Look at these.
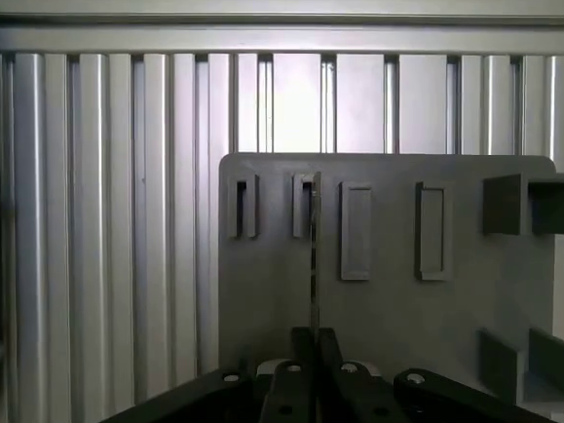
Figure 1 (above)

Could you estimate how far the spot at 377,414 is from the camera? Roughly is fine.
84 mm

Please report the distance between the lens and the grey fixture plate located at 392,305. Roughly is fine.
231 mm

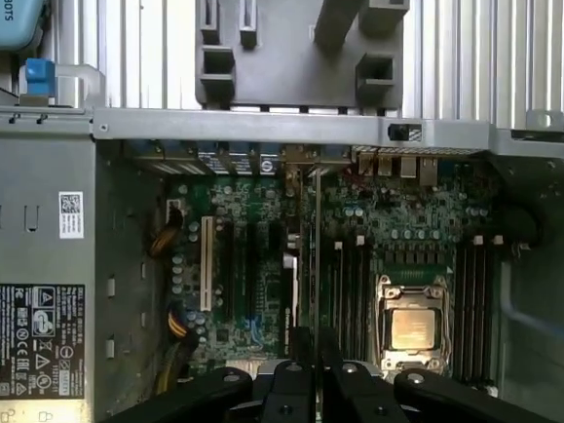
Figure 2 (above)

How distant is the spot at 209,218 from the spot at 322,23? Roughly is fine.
203 mm

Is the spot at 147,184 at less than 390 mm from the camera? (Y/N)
Y

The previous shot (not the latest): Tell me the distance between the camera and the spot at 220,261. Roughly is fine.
232 mm

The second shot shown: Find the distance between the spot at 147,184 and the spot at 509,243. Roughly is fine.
337 mm

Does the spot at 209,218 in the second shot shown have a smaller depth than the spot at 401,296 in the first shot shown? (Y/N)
N

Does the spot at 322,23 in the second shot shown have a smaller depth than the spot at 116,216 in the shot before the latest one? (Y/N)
N

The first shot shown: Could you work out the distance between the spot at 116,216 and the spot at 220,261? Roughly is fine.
72 mm

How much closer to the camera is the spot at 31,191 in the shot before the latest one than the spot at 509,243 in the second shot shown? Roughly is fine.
126 mm

